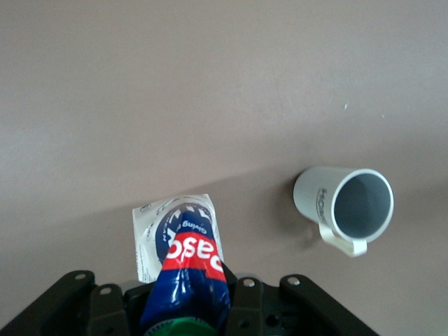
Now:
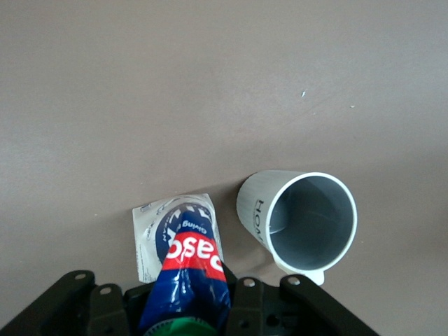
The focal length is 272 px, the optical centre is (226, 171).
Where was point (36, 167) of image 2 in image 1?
[149, 163]
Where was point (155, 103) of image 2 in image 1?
[236, 114]
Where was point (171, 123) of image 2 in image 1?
[248, 129]
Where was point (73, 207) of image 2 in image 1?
[175, 193]
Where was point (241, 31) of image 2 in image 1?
[301, 57]
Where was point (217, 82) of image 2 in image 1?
[282, 97]
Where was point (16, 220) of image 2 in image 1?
[135, 202]
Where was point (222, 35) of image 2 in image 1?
[287, 60]
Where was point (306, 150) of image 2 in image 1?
[346, 150]
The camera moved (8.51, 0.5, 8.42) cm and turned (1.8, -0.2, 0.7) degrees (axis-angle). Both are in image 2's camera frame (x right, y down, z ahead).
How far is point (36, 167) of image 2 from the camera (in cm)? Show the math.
Same point in image 1: (149, 163)
Lens distortion: small
Without the rotation = (149, 163) rotated by (-1.8, 0.2, -0.7) degrees = (150, 172)
Disparity in x = 150 - 36 = 114 px
Pixels from centre = 150 - 226 = -76 px
Depth = (focal length * move right - pixels from centre * move ahead) / disparity = (272 * 8.51 - (-76) * 8.42) / 114 = (2314.72 - (-639.92)) / 114 = 2954.64 / 114 = 25.9 cm
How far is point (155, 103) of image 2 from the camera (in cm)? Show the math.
Same point in image 1: (236, 114)
Lens distortion: small
Without the rotation = (236, 114) rotated by (-1.8, 0.2, -0.7) degrees = (236, 123)
Disparity in x = 236 - 155 = 81 px
Pixels from centre = 236 - 226 = 10 px
Depth = (focal length * move right - pixels from centre * move ahead) / disparity = (272 * 8.51 - 10 * 8.42) / 81 = (2314.72 - 84.2) / 81 = 2230.52 / 81 = 27.5 cm
